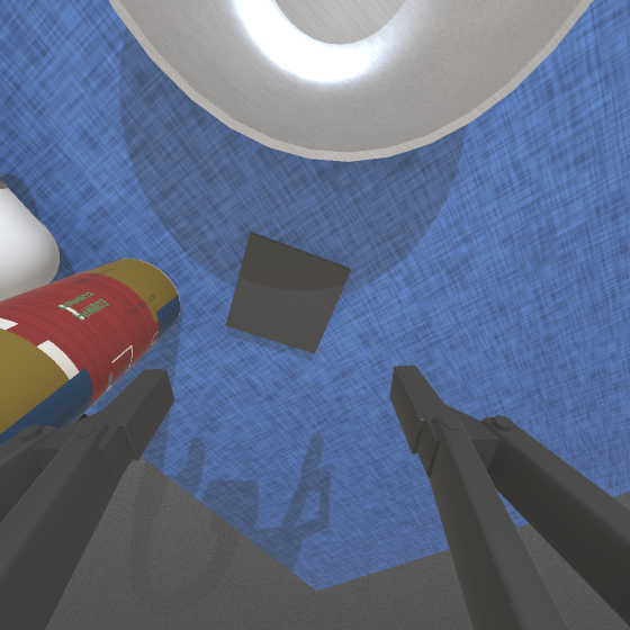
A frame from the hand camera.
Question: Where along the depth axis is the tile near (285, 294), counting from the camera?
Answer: approx. 6.8 in

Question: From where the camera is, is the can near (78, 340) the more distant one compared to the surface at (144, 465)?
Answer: no

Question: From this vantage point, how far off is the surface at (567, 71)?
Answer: approx. 5.3 in

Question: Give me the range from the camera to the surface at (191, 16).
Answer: approx. 4.2 in

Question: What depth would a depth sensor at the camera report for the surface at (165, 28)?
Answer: approx. 3.9 in

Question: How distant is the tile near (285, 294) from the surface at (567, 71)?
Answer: approx. 7.1 in

